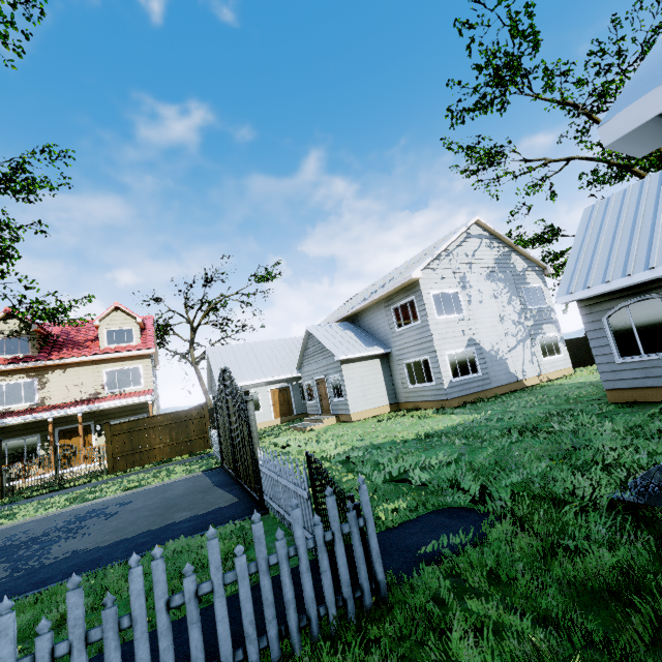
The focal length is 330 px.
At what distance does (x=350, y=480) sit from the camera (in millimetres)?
7531

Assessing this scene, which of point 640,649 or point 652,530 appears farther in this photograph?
point 652,530

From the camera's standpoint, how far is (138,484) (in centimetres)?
1230

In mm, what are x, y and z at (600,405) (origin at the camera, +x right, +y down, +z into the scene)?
(7842, 2182, 9633)

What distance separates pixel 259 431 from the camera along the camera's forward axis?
21.0 metres

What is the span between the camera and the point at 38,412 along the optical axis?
16.2 metres

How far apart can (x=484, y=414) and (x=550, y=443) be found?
5.67m

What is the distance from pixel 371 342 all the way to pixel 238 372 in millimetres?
10201

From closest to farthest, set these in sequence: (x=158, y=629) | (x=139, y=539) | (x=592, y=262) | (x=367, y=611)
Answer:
(x=158, y=629) < (x=367, y=611) < (x=139, y=539) < (x=592, y=262)

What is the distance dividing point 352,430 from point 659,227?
11.9 meters

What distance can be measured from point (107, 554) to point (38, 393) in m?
16.5

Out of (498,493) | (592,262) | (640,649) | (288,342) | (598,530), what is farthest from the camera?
(288,342)

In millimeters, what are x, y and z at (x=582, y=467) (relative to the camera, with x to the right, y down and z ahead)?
(3900, 2106, 5125)

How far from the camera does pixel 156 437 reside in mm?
16469

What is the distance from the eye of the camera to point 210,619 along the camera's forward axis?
11.7 ft

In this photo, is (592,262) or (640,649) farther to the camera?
(592,262)

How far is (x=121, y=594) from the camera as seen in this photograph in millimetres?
4566

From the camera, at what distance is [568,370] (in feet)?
63.0

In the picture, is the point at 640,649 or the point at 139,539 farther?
the point at 139,539

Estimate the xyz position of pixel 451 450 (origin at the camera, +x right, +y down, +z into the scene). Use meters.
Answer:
(2.94, 2.91, 8.07)

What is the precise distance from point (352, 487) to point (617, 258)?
31.5 feet

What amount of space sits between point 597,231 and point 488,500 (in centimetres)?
1044

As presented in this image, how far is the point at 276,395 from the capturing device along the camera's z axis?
23891 mm
